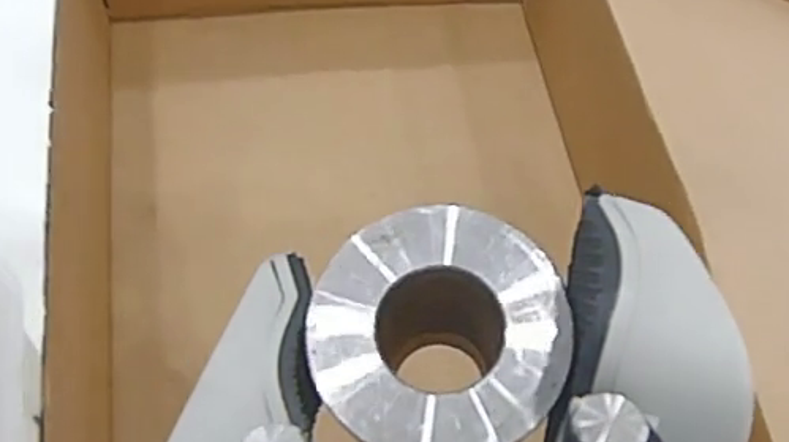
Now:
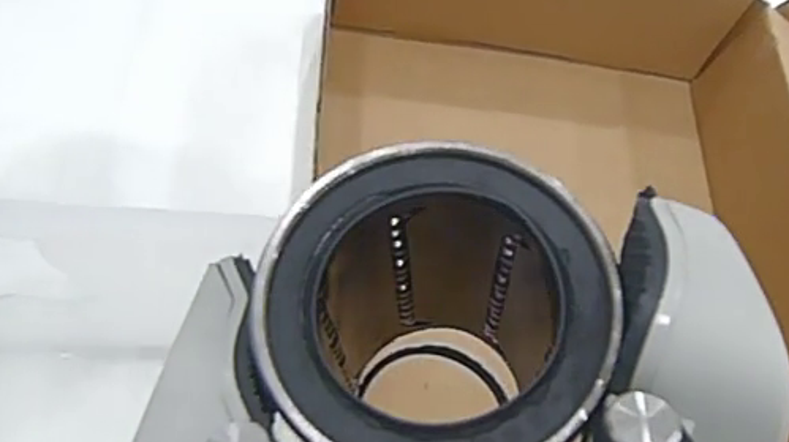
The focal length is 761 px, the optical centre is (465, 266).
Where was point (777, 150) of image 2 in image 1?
[601, 53]
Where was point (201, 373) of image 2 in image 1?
moved
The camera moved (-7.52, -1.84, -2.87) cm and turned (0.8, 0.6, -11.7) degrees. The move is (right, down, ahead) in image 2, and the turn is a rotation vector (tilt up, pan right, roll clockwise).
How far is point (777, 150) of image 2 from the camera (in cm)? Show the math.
Same point in image 1: (601, 53)
Lens distortion: small
Corrected for the turn = (601, 53) rotated by (-0.8, -0.6, 11.7) degrees = (631, 96)
Disparity in x = 631 - 777 = -146 px
Pixels from centre = 631 - 465 = 166 px
Depth = (focal length * move right - pixels from centre * move ahead) / disparity = (761 * (-7.52) - 166 * (-2.87)) / (-146) = (-5722.72 - (-476.42)) / (-146) = -5246.3 / (-146) = 35.9 cm
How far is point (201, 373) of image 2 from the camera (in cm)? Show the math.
Same point in image 1: it moved, so can't triangulate
Estimated depth ~ 10.2 cm
